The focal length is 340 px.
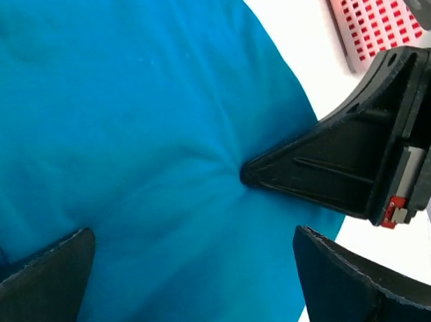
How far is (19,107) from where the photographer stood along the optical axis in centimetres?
13.7

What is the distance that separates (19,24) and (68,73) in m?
0.03

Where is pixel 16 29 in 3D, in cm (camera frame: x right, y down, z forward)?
(-8.4, -5.5, 14.4)

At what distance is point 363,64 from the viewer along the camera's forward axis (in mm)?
450

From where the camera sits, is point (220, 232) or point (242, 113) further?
point (242, 113)

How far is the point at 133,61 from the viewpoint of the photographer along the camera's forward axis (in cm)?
18.4

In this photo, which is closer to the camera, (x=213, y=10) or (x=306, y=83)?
(x=213, y=10)

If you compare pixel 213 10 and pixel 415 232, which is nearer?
pixel 213 10

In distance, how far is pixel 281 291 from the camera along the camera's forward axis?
21.9 cm

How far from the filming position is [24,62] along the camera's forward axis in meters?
0.14

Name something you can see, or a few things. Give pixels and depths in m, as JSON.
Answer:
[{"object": "cloth", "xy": [119, 121], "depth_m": 0.170}]

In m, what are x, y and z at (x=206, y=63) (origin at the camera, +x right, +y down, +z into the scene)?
(-0.005, -0.062, 0.223)

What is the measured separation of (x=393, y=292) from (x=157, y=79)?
0.510ft

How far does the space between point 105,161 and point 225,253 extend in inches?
3.51

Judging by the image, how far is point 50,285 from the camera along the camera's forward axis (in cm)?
10.5

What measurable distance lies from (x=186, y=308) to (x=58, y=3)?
0.527 feet

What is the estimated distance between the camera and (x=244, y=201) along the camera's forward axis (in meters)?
0.22

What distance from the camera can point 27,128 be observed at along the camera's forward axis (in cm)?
13.7
